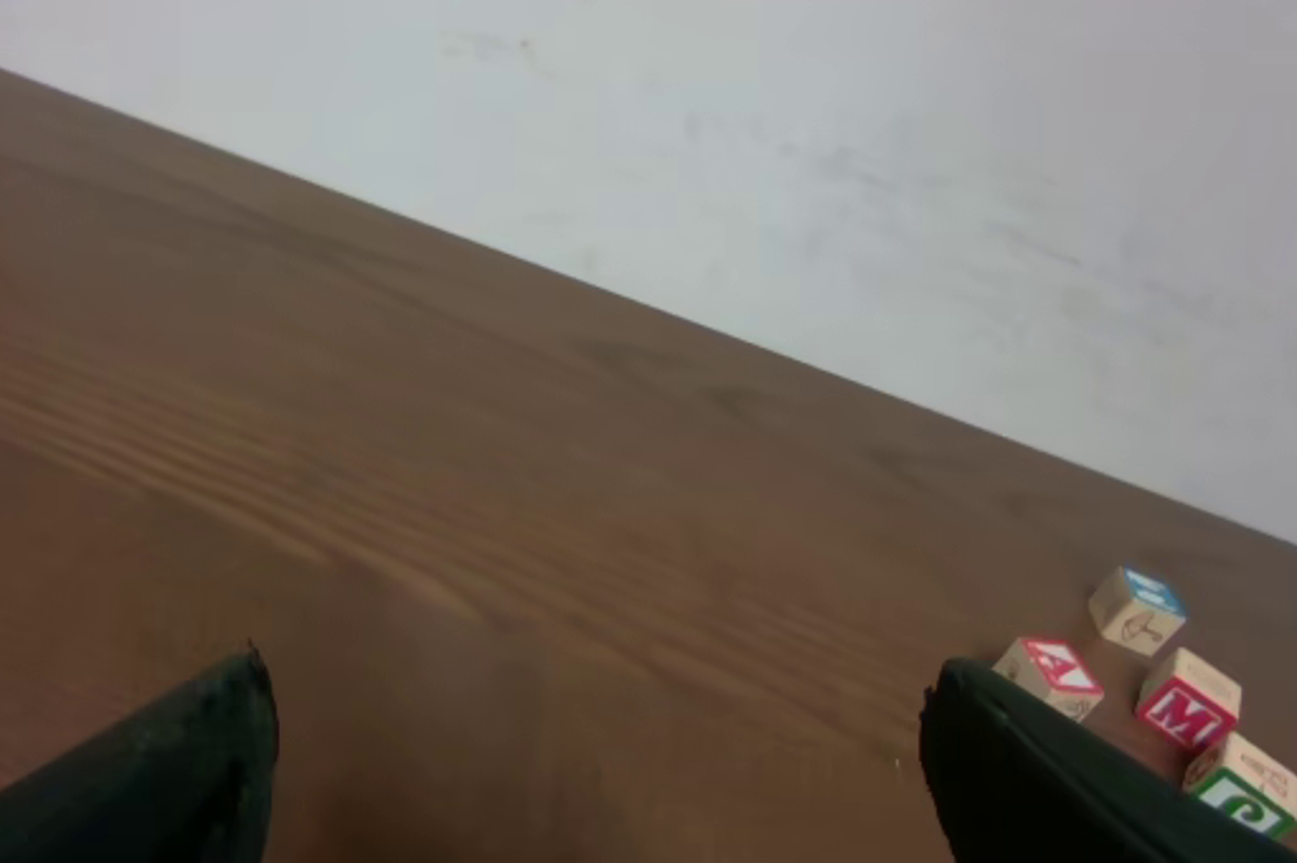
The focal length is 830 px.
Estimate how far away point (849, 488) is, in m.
0.494
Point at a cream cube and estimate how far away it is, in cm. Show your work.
Pixel: (1135, 607)
Edge pixels: (1123, 643), (1150, 580)
Span in the image = √((1150 − 1123)² + (643 − 580)²) = 69 px
True span ≈ 3.7 cm
Distance from the camera = focal length × true span / span in the image = 830 × 3.7 / 69 = 44.5 cm
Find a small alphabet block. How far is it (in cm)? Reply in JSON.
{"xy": [1044, 668], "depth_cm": 35.5}
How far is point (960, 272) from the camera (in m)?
0.571
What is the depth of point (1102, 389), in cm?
59.4
